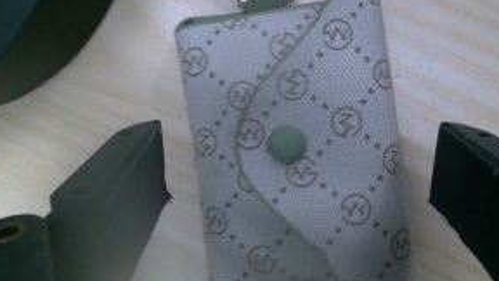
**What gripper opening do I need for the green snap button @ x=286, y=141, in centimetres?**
1.0 cm

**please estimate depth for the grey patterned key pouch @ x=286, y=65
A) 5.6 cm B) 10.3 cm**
B) 10.3 cm

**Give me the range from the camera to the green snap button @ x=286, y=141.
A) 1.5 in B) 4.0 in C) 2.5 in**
B) 4.0 in

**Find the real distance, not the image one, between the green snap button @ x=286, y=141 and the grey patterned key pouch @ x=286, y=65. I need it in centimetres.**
2.1 cm

